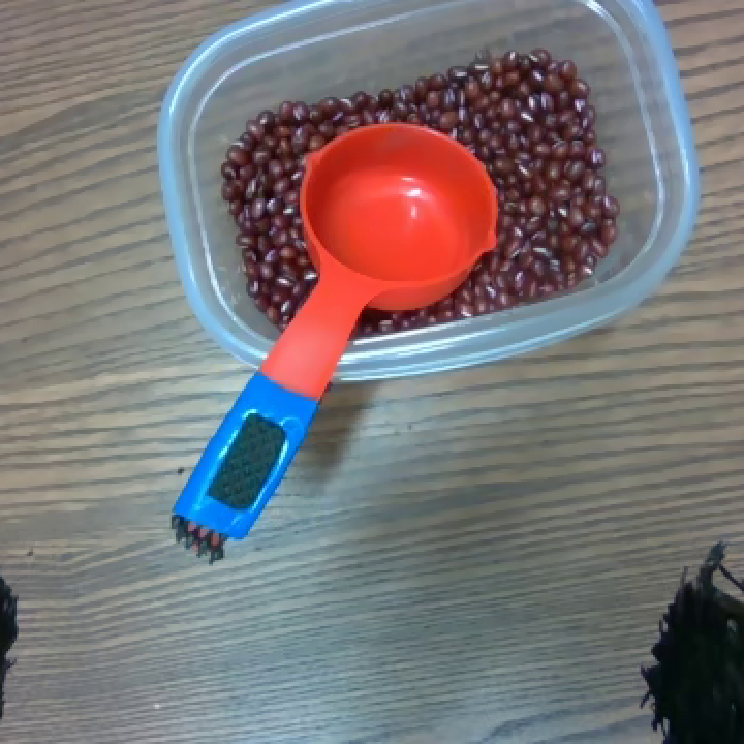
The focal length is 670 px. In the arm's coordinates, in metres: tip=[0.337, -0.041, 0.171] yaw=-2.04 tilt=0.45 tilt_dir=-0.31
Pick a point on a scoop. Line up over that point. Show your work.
Scoop: at (387, 224)
Going straight down, the gripper lands at: (379, 462)
Gap right in the image ~ 0.004 m
Gap up in the image ~ 0.089 m
Image right, in the arm's axes = (cos(yaw), sin(yaw)) = (cos(-2.04), sin(-2.04)) = (-0.452, -0.892)
Image up, in the arm's axes = (-sin(yaw), cos(yaw)) = (0.892, -0.452)
Move = gap right * image right + gap up * image up = 0.004 * (-0.452, -0.892) + 0.089 * (0.892, -0.452) = (0.078, -0.044) m
Target = tip + move = (0.337, -0.041) + (0.078, -0.044) = (0.415, -0.085) m
Distance to move = sqrt(0.078**2 + (-0.044)**2) = 0.090 m
Lined up already (within 0.02 m)? 0.090 >= 0.02, so no
